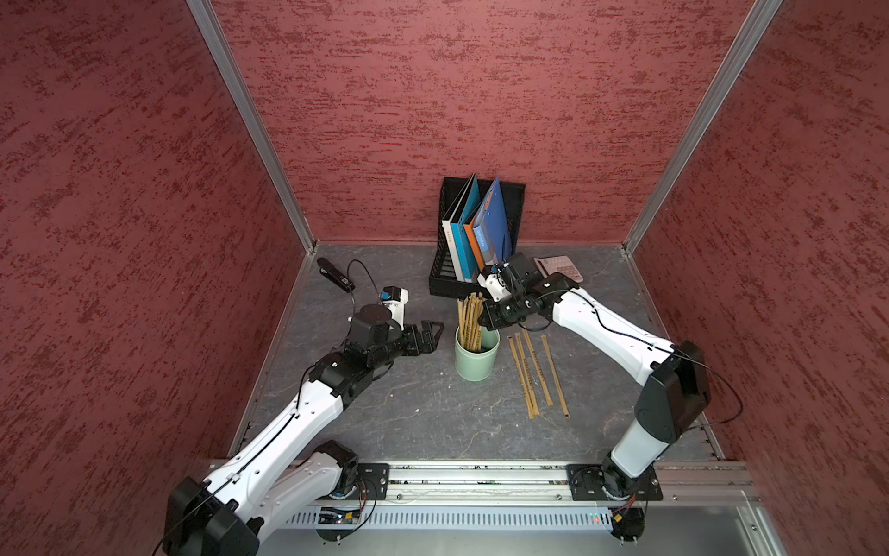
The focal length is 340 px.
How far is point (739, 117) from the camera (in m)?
0.80
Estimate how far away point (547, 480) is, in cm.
76.9
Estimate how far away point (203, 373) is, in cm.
74.6
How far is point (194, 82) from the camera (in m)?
0.72
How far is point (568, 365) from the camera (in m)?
0.95
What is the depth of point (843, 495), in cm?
58.3
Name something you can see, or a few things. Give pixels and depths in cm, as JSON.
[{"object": "teal book", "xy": [463, 253], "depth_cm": 92.4}, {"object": "black stapler", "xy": [327, 270], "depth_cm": 110.9}]
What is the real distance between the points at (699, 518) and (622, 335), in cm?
56.2
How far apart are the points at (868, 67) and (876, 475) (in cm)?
66.1
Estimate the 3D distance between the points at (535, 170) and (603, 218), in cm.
33.4
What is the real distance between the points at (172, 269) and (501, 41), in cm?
84.9
